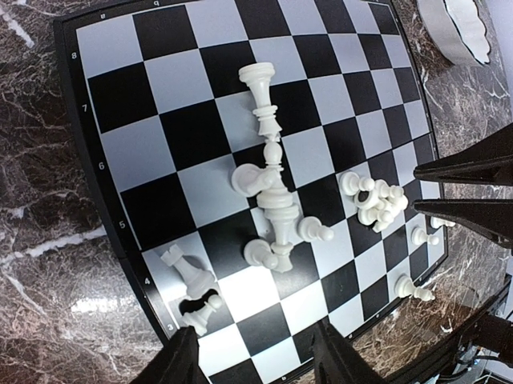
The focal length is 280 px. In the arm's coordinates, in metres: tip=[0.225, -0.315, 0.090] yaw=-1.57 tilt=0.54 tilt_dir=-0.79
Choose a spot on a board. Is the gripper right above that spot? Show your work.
Board: at (161, 106)
Going straight down, the gripper lands at: (213, 285)
Offset right in the image: about -0.025 m
Offset up in the image: about 0.098 m
Image right, in the arm's axes = (cos(yaw), sin(yaw)) = (cos(-1.57), sin(-1.57)) = (0.001, -1.000)
Image up, in the arm's axes = (-sin(yaw), cos(yaw)) = (1.000, 0.001)
Move = offset right * image right + offset up * image up = -0.025 * (0.001, -1.000) + 0.098 * (1.000, 0.001) = (0.098, 0.025) m
Target = tip + move = (0.225, -0.315) + (0.098, 0.025) = (0.323, -0.290) m
Length of the move = sqrt(0.098^2 + 0.025^2) = 0.101 m
Lined up (within 0.02 m)? 0.101 >= 0.02, so no
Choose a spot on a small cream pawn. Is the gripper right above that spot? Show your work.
Small cream pawn: at (419, 236)
Going straight down, the gripper lands at: (213, 285)
Offset right in the image: about 0.186 m
Offset up in the image: about 0.006 m
Image right, in the arm's axes = (cos(yaw), sin(yaw)) = (cos(-1.57), sin(-1.57)) = (0.001, -1.000)
Image up, in the arm's axes = (-sin(yaw), cos(yaw)) = (1.000, 0.001)
Move = offset right * image right + offset up * image up = 0.186 * (0.001, -1.000) + 0.006 * (1.000, 0.001) = (0.006, -0.186) m
Target = tip + move = (0.225, -0.315) + (0.006, -0.186) = (0.231, -0.501) m
Length of the move = sqrt(0.006^2 + (-0.186)^2) = 0.186 m
Lined up (within 0.02 m)? 0.186 >= 0.02, so no
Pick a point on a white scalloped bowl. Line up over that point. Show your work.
White scalloped bowl: at (454, 27)
Going straight down, the gripper lands at: (213, 285)
Offset right in the image: about 0.248 m
Offset up in the image: about 0.221 m
Image right, in the arm's axes = (cos(yaw), sin(yaw)) = (cos(-1.57), sin(-1.57)) = (0.001, -1.000)
Image up, in the arm's axes = (-sin(yaw), cos(yaw)) = (1.000, 0.001)
Move = offset right * image right + offset up * image up = 0.248 * (0.001, -1.000) + 0.221 * (1.000, 0.001) = (0.221, -0.248) m
Target = tip + move = (0.225, -0.315) + (0.221, -0.248) = (0.446, -0.563) m
Length of the move = sqrt(0.221^2 + (-0.248)^2) = 0.332 m
Lined up before moving (within 0.02 m)? 0.332 >= 0.02, so no
